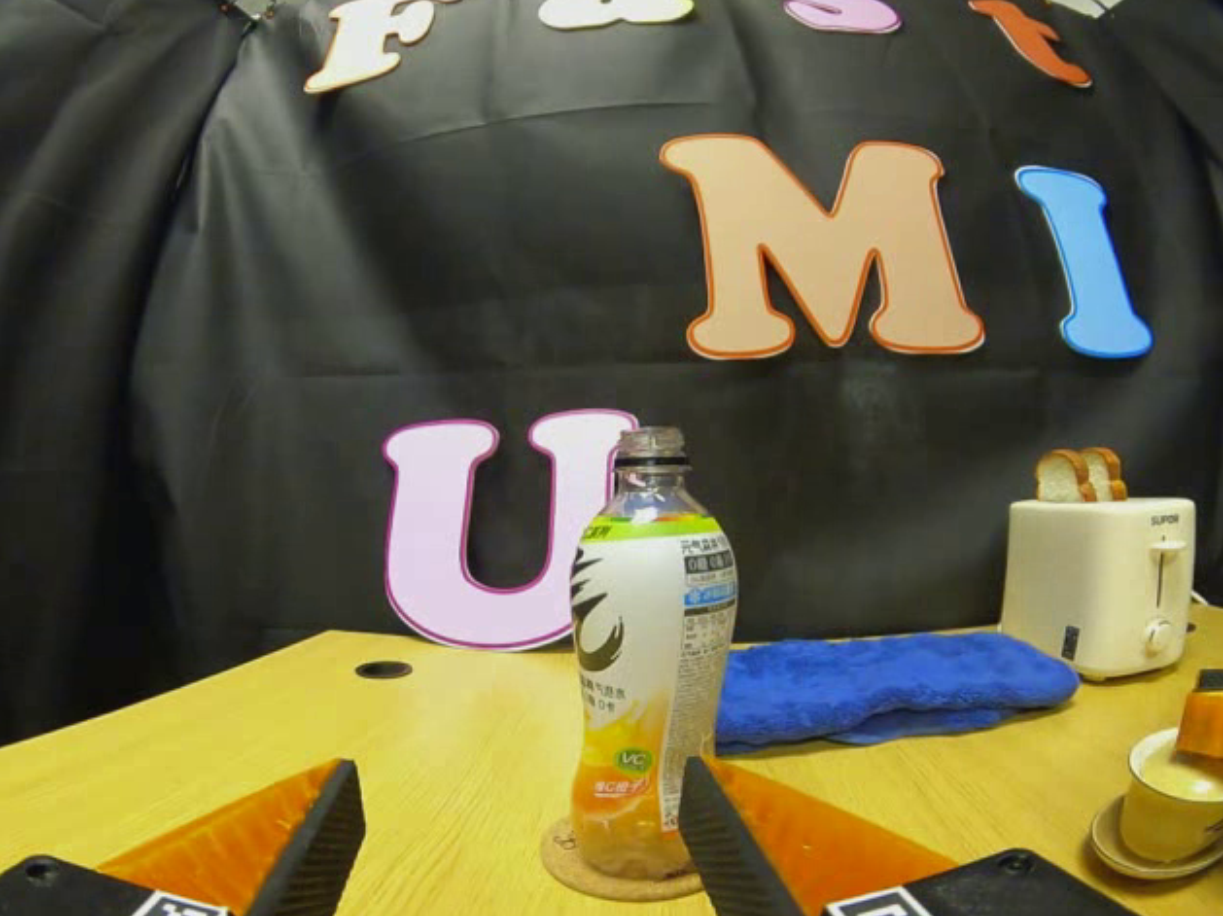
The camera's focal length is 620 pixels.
**Question:** Looking at the picture, what's the actual width of the bottle? Spell it out.
**Answer:** Five centimetres

**Question:** Which one is closer to the lens, the blue cloth or the coaster near (578, 878), in this image?
**Answer:** The coaster

